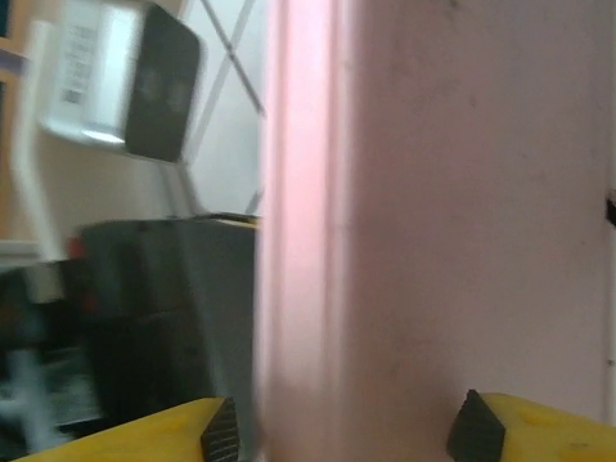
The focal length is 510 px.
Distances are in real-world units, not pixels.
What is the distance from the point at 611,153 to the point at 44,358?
0.147 metres

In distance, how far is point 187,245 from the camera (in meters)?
0.123

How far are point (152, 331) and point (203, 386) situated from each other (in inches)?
0.74

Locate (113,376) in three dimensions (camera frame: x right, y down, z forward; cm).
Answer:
(-4.5, 3.4, 11.9)

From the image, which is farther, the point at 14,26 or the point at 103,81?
the point at 14,26

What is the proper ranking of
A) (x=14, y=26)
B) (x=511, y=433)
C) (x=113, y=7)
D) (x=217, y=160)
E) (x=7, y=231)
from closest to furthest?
(x=511, y=433) < (x=113, y=7) < (x=217, y=160) < (x=14, y=26) < (x=7, y=231)

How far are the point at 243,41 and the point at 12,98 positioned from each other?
27.4 cm

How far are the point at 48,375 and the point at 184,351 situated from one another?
0.030 m

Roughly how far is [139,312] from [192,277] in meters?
0.016

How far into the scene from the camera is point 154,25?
0.478 ft

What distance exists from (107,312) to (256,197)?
7.08 inches

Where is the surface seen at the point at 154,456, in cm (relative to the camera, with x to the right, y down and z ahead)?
(-2.1, 3.1, 7.0)

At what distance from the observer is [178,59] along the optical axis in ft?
0.534

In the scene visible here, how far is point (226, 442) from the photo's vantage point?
0.093 meters

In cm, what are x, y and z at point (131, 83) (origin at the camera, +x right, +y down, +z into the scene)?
(-4.8, -4.0, 14.2)

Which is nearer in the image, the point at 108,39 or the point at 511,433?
the point at 511,433

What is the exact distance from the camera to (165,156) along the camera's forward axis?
168 mm

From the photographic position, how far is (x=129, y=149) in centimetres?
14.7

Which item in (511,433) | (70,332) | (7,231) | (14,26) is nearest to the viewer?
(511,433)

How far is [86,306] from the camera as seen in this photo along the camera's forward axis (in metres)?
0.120

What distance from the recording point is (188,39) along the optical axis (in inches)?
6.55

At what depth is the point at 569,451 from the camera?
66mm

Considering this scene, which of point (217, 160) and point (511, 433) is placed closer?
point (511, 433)
